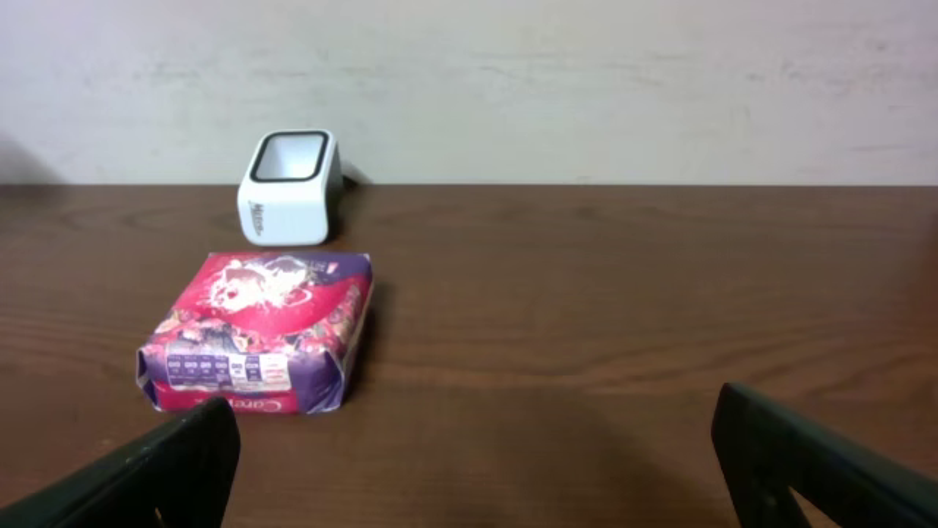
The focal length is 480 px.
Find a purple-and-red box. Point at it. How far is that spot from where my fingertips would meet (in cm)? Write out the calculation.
Where the fingertips would meet: pixel (463, 436), depth ≈ 9.5 cm
Purple-and-red box: pixel (252, 342), depth ≈ 28.1 cm
Ahead = object depth - fingertip depth = 28.1 - 9.5 = 18.6 cm
Right of the fingertips ≈ -12.6 cm
Down from the fingertips ≈ 1.3 cm
Straight-line distance = √(ahead² + right² + down²) = √(18.6² + (-12.6)² + 1.3²) = 22.5 cm
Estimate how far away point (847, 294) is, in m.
0.39
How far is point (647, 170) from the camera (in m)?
0.58
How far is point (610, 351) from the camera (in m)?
0.34
